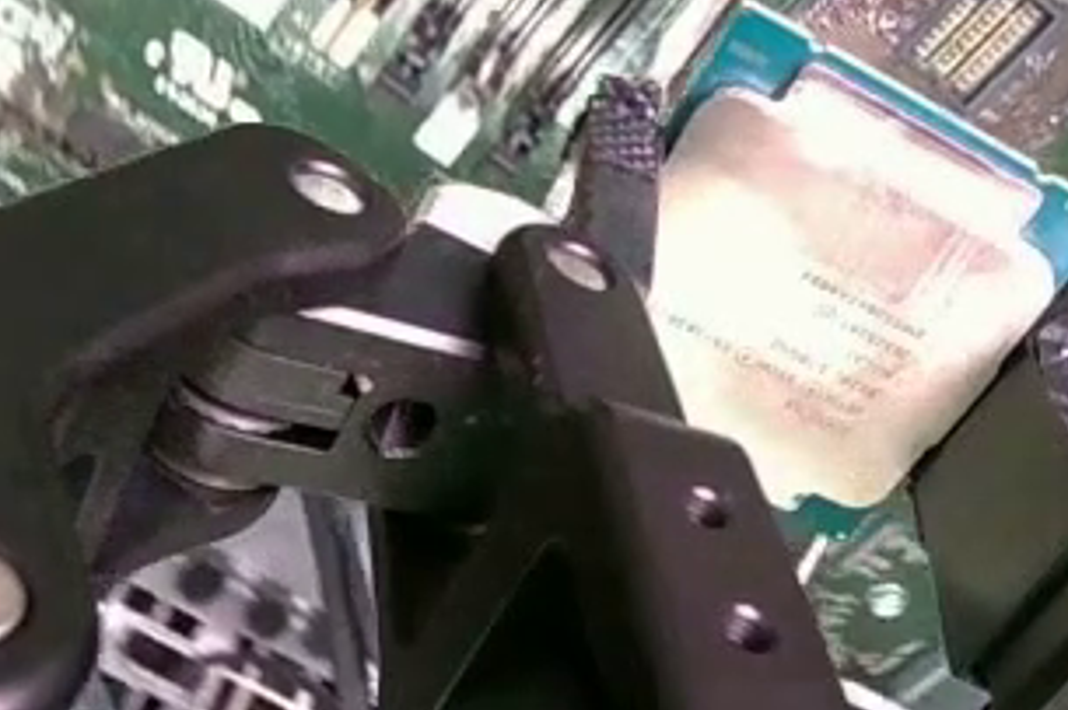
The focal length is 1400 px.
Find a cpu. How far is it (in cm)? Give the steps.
Location: (887, 278)
Edge pixels: (659, 182), (985, 380)
Apparent span = sqrt((985 - 659)^2 + (380 - 182)^2) = 381 px
Actual span ≈ 4.1 cm
Depth = focal length * actual span / apparent span = 1400 * 4.1 / 381 = 15.1 cm
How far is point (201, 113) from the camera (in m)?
0.234
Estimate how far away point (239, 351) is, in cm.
9.6
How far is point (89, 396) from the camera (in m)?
0.079
